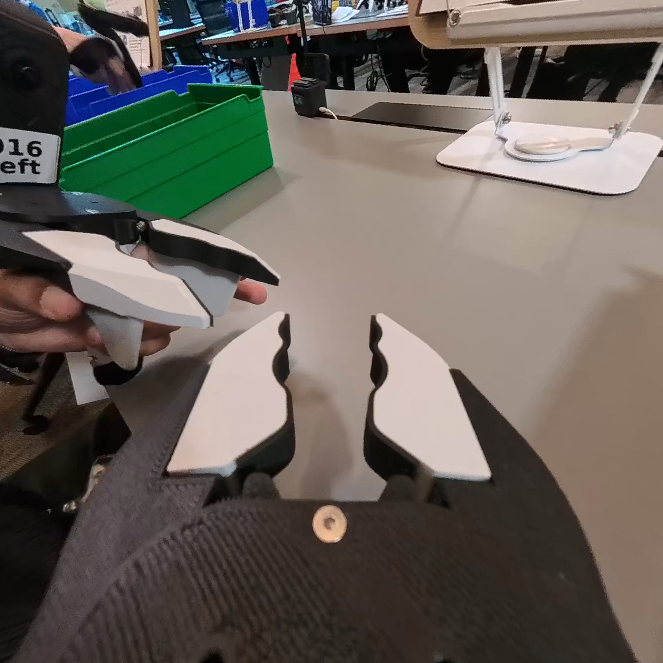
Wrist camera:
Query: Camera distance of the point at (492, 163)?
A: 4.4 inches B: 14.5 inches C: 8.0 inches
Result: B: 14.5 inches
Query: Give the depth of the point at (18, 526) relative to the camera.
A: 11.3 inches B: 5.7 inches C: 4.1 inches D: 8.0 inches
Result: D: 8.0 inches
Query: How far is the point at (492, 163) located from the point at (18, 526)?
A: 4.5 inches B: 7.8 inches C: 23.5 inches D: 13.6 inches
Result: C: 23.5 inches
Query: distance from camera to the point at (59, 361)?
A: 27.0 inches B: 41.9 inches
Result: B: 41.9 inches
